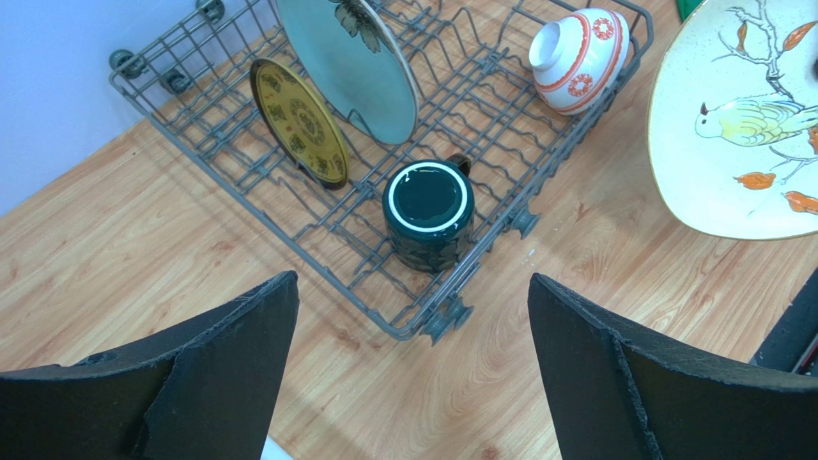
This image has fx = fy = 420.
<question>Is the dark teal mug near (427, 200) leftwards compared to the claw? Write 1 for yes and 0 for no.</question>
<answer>0</answer>
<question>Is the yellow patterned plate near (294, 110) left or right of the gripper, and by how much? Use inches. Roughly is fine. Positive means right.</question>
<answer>-5</answer>
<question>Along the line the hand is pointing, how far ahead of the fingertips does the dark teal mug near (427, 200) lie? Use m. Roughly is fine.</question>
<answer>0.18</answer>
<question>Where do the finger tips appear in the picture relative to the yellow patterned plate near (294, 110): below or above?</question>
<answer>below</answer>
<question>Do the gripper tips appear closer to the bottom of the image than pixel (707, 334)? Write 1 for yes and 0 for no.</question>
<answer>0</answer>
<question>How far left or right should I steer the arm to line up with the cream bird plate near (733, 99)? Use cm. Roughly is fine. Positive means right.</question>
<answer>24</answer>
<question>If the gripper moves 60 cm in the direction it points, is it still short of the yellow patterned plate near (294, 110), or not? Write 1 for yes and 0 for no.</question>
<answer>0</answer>
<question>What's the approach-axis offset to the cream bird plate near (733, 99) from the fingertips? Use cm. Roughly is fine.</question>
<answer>19</answer>
